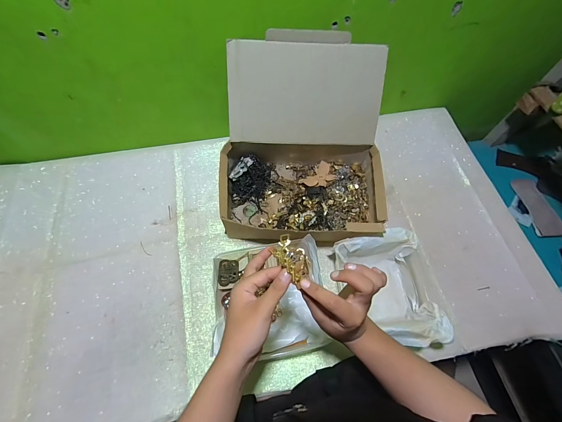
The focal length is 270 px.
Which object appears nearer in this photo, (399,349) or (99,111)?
(399,349)

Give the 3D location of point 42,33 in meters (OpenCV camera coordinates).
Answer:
(-0.385, -0.287, 0.441)

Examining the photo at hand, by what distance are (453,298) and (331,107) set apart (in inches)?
18.66

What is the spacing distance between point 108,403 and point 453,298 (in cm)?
68.3

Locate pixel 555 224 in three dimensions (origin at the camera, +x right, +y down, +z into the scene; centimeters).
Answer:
(77.7, 3.9, 77.1)

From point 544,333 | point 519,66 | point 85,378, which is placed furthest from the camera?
point 519,66

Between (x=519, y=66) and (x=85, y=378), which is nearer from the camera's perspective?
(x=85, y=378)

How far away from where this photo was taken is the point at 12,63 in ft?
1.55

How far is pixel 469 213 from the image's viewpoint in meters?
0.65

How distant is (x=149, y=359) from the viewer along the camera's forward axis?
498 mm

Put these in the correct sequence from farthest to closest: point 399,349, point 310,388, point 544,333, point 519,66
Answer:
point 519,66
point 544,333
point 310,388
point 399,349

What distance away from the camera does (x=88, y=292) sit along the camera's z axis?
549 mm

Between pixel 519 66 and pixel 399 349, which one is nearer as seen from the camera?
pixel 399 349

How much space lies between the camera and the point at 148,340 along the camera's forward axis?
51.3 centimetres

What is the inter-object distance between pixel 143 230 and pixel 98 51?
350 millimetres

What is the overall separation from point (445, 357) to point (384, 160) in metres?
0.45

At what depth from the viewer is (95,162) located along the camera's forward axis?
68.2 centimetres

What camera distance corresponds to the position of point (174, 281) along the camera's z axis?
1.847 feet

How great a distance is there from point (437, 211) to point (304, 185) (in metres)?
0.32

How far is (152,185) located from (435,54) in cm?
73.5

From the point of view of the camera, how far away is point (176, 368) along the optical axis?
0.49m

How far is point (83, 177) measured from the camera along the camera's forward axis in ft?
2.17

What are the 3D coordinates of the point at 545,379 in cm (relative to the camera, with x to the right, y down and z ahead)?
(64.5, 41.1, 66.5)
